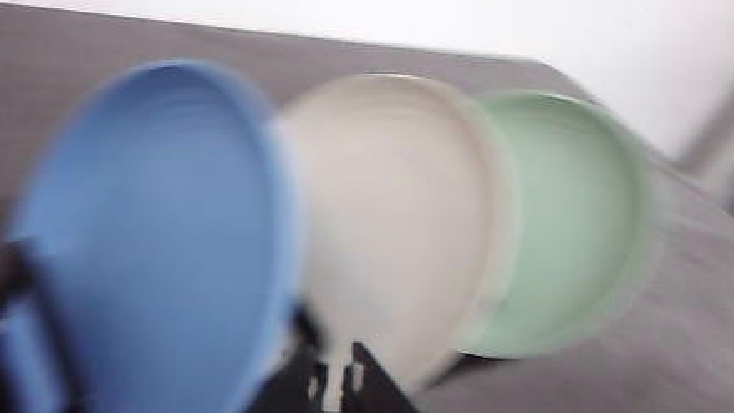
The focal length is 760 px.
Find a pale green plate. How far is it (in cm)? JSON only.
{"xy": [584, 174], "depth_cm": 56.0}
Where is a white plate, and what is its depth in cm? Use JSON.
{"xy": [402, 169], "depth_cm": 47.0}
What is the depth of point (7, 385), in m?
0.351
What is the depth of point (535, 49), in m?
1.175
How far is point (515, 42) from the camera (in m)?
1.138
